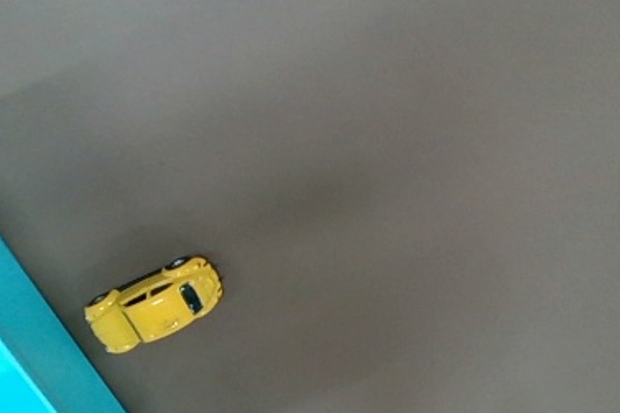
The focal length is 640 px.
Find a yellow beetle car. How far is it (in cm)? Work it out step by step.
Location: (153, 305)
Edges: (94, 333), (218, 276)
Apparent size = √((218 - 94)² + (333 - 276)²) = 136 px
Physical size ≈ 10.5 cm
Depth = focal length × physical size / apparent size = 640 × 10.5 / 136 = 49.4 cm
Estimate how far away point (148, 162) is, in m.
0.472
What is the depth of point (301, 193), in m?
0.498
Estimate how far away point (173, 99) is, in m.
0.458
